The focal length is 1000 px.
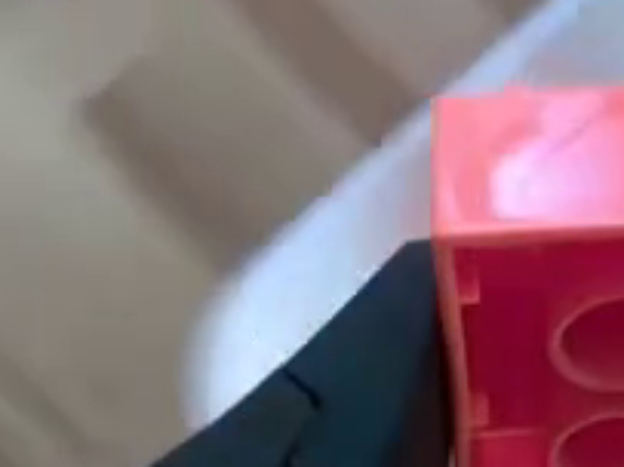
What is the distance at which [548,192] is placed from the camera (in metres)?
0.080

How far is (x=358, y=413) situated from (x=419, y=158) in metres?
0.084

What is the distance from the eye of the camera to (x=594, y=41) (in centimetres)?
22.6

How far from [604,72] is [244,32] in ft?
0.276

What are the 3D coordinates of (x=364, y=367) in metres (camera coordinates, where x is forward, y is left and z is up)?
(0.078, -0.004, -0.010)

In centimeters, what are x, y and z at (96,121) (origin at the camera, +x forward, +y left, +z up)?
(23.0, 4.6, 2.5)

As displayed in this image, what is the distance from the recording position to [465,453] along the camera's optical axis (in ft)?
0.311

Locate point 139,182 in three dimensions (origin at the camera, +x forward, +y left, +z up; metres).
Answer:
(0.233, 0.037, 0.012)

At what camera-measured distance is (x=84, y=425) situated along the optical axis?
0.239m

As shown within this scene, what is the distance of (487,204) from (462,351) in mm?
14

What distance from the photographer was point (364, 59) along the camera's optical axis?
232 millimetres

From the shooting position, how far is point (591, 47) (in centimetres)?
22.6

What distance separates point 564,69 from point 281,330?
0.111 metres

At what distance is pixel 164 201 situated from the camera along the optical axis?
0.767 feet

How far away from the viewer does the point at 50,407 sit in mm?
238

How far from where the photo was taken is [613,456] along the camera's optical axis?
0.094 metres

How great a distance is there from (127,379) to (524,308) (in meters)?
0.168
